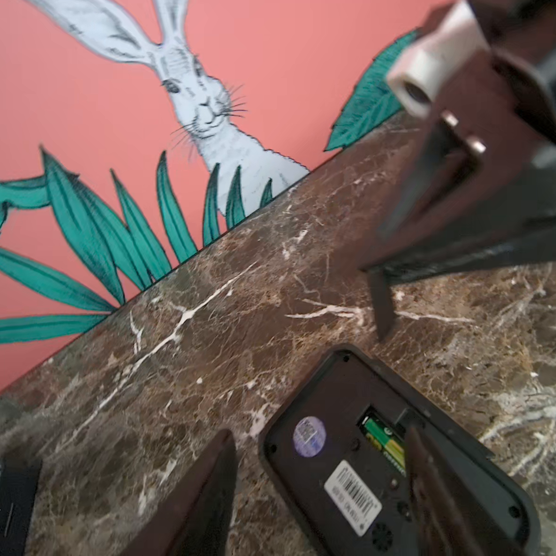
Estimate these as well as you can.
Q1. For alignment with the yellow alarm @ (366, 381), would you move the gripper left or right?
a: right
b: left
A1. a

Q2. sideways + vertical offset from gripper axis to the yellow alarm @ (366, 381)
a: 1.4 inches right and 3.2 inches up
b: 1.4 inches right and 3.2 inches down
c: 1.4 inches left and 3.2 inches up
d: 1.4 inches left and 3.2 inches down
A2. b

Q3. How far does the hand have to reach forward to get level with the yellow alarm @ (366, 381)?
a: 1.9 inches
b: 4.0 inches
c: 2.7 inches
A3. b

